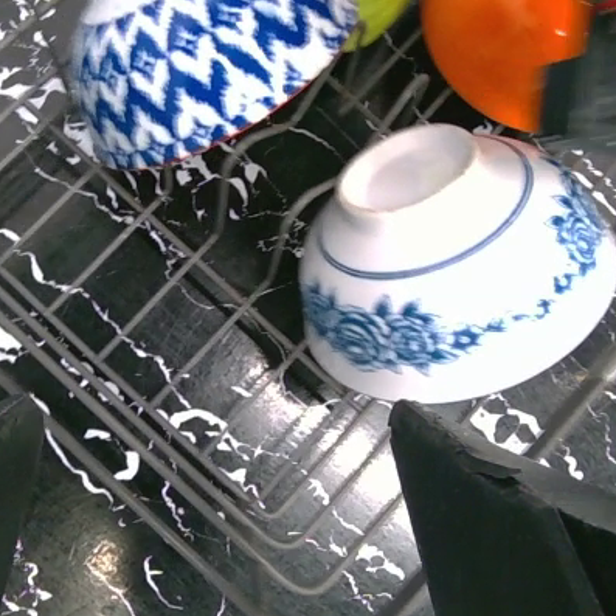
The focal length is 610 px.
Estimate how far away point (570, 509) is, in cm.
8.2
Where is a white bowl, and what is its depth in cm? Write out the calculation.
Pixel: (460, 269)
Edges: (309, 236), (606, 308)
Size in pixels = √((606 - 309)² + (308 - 236)²) = 306 px
True size ≈ 10.3 cm
Distance from the camera = focal length × true size / size in pixels = 610 × 10.3 / 306 = 20.5 cm
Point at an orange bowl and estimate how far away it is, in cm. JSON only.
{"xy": [500, 17], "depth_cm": 26.0}
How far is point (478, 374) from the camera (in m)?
0.20
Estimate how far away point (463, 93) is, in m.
0.29
